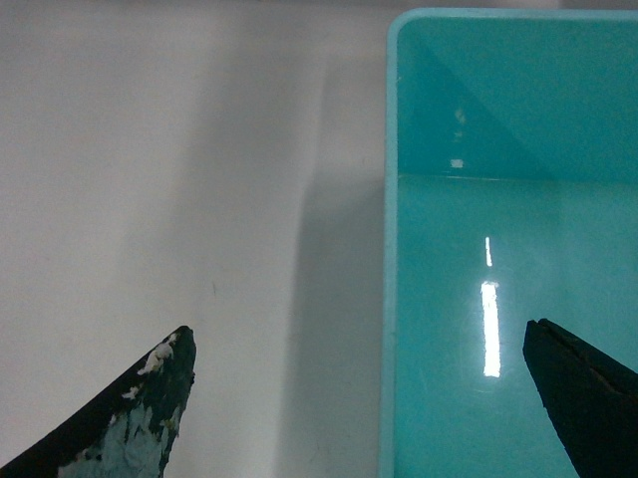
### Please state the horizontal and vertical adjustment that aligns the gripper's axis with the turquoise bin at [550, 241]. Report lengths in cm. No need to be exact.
Move the gripper 12 centimeters right and 4 centimeters down.

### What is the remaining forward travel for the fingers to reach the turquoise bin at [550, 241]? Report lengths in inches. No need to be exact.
5 inches ahead.

